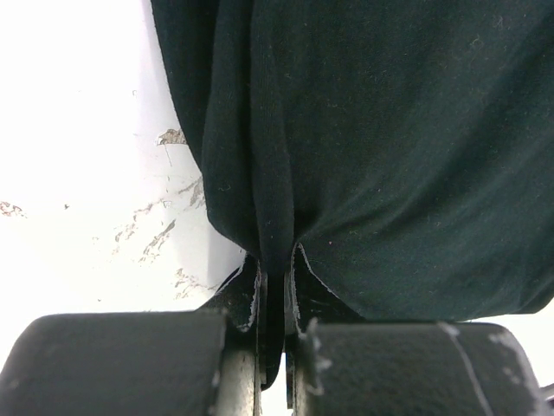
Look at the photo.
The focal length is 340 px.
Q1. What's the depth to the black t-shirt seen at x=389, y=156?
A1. 0.150m

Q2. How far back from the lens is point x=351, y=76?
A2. 0.132m

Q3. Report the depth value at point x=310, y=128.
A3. 0.136m

